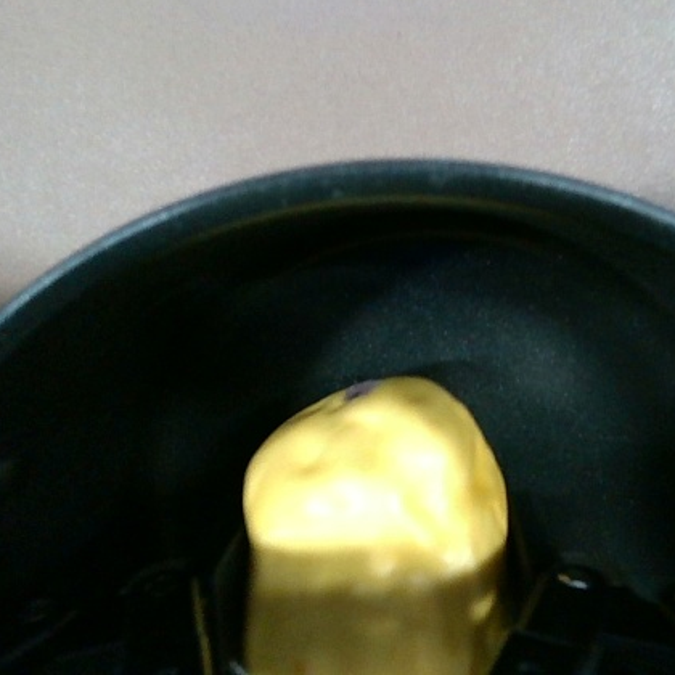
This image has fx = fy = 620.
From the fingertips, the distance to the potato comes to 5 cm.
